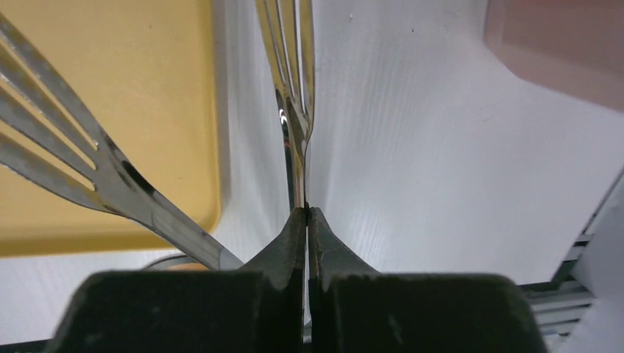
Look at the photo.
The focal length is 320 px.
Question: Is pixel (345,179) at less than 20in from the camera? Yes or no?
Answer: yes

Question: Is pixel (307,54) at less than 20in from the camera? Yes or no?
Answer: yes

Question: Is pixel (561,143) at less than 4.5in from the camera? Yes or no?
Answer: no

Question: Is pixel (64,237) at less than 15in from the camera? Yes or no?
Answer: yes

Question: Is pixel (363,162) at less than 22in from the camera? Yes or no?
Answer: yes

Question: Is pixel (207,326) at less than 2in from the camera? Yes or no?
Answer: yes

